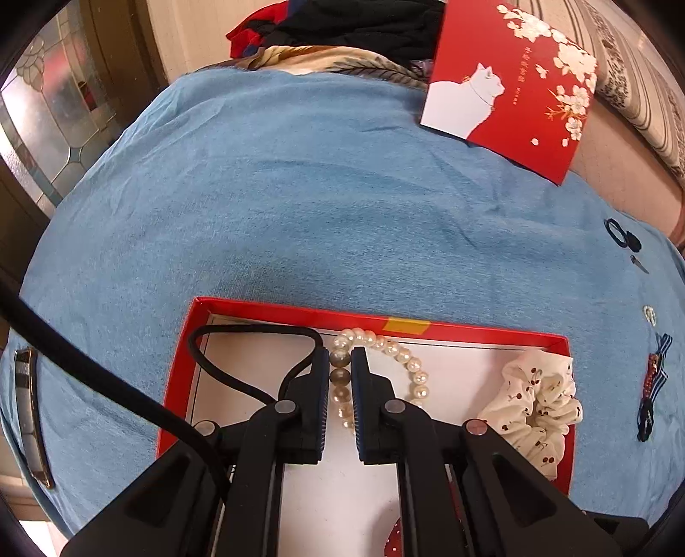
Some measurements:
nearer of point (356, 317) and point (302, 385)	point (302, 385)
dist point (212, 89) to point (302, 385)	0.439 meters
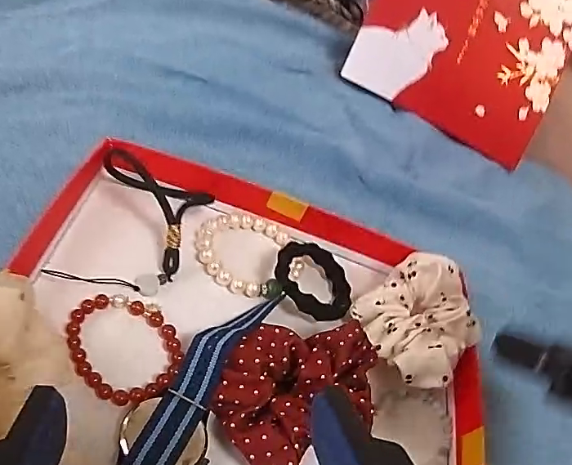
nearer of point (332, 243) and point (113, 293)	point (113, 293)
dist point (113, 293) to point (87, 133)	0.147 meters
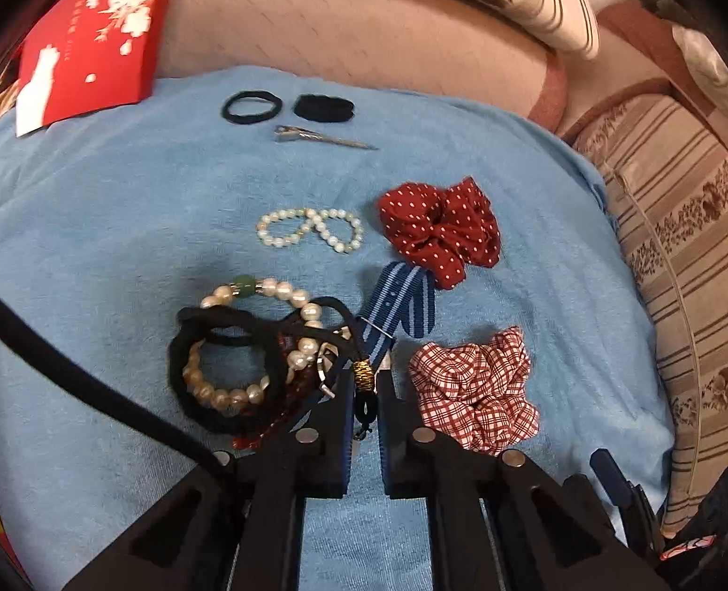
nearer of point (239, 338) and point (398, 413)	point (398, 413)
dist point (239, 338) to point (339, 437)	0.078 meters
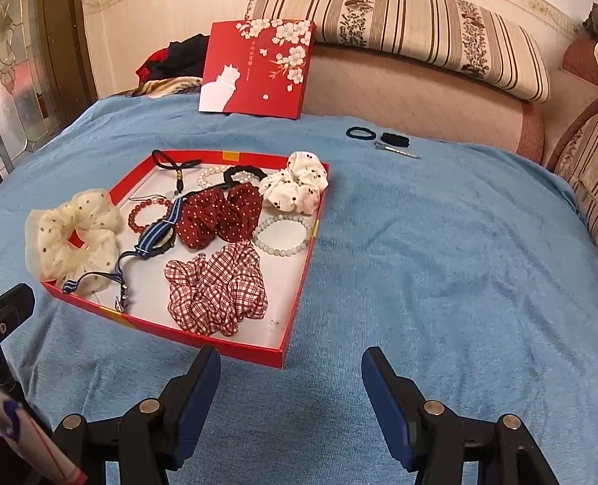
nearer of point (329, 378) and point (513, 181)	point (329, 378)
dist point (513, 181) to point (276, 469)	0.617 meters
